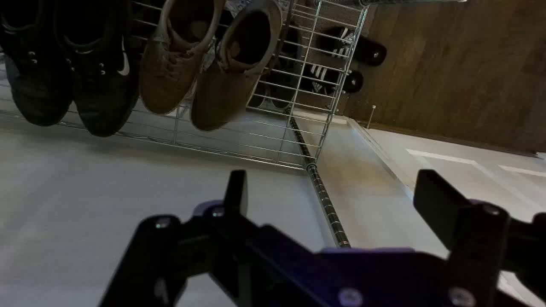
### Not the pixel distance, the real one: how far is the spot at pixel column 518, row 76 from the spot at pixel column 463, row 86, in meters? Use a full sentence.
Going straight from the spot at pixel column 518, row 76 to the spot at pixel column 463, row 86 covers 0.261 m.

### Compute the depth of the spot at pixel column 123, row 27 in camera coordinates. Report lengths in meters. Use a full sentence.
From the lens, the spot at pixel column 123, row 27 is about 0.524 m away.

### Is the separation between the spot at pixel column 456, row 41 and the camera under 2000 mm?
yes

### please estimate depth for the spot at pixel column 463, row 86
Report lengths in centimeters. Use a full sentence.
The range from the camera to the spot at pixel column 463, row 86 is 140.6 cm.

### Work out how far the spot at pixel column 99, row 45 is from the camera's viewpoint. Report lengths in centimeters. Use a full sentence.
The spot at pixel column 99, row 45 appears at a camera distance of 52.1 cm.

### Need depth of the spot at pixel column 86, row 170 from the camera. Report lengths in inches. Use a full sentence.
From the viewpoint of this photo, the spot at pixel column 86, row 170 is 23.5 in away.

